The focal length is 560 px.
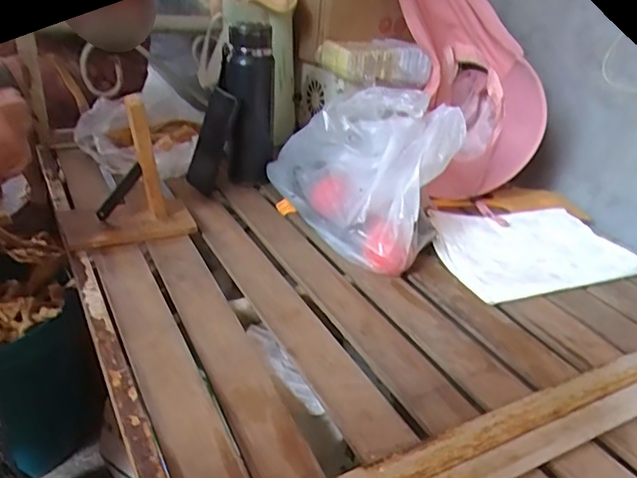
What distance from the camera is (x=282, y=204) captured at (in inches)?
36.62

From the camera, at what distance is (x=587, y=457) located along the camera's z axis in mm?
510

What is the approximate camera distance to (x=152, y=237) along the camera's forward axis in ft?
2.513

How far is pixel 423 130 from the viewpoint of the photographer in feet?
2.538

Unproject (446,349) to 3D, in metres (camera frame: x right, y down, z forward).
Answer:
(0.147, 0.127, 0.636)

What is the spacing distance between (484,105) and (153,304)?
32.80 inches

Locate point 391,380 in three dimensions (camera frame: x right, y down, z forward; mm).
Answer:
(76, 147, 578)

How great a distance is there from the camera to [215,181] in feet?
3.279

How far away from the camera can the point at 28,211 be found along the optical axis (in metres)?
1.348

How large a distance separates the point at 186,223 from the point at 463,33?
2.301 ft

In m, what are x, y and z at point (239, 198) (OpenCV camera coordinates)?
(-0.139, -0.071, 0.978)

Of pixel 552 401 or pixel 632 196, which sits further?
pixel 632 196

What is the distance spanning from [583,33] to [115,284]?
0.935 meters

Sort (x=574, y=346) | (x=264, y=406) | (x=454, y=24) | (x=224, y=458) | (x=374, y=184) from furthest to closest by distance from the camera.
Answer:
(x=454, y=24), (x=374, y=184), (x=574, y=346), (x=264, y=406), (x=224, y=458)

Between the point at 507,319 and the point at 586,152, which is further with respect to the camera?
the point at 586,152

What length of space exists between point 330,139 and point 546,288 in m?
0.381

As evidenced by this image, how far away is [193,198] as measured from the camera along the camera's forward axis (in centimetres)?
91.3

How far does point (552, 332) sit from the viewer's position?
673 mm

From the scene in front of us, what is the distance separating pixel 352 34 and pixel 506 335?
74.2cm

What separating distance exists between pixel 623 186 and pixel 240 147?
694 millimetres

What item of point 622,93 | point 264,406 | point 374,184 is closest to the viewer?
point 264,406

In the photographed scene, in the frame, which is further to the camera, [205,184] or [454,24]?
[454,24]

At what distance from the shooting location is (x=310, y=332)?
63.4 centimetres
